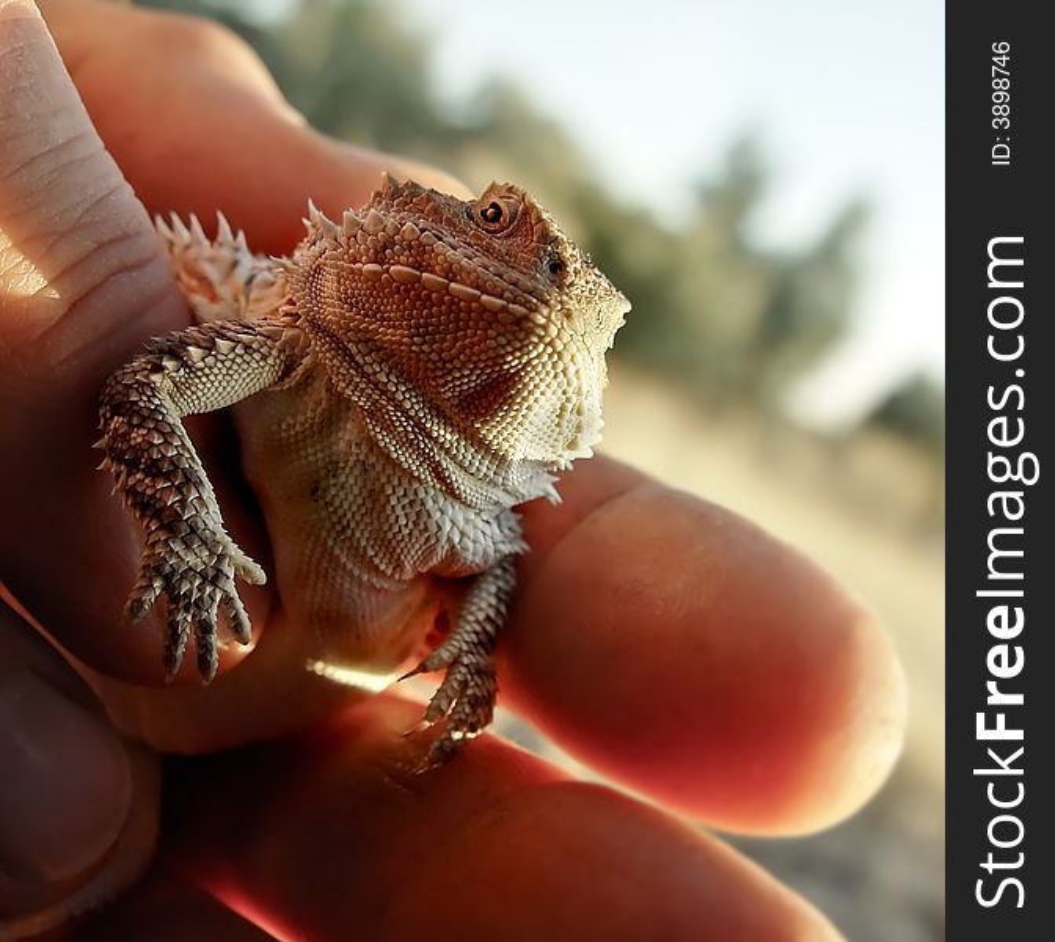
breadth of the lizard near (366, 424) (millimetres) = 38
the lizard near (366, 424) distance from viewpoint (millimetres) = 104
